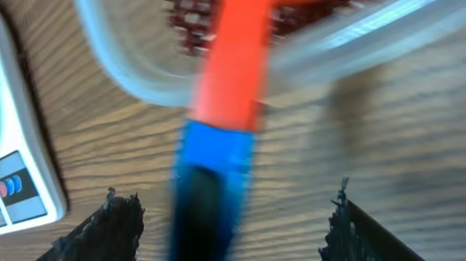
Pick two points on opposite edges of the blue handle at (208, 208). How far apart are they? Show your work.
Physical size ≈ 1.5 cm
Edge pixels: (175, 204), (240, 213)
Size in the image = √((240 − 175)² + (213 − 204)²) = 66 px
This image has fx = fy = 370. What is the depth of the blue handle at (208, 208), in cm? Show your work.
Depth = focal length × physical size ÷ size in the image = 370 × 1.5 ÷ 66 = 8.4 cm
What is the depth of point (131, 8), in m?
0.229
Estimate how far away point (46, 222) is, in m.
0.288
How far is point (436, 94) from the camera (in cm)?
14.3
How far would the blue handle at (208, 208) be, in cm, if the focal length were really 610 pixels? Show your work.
Depth = focal length × physical size ÷ size in the image = 610 × 1.5 ÷ 66 = 13.9 cm
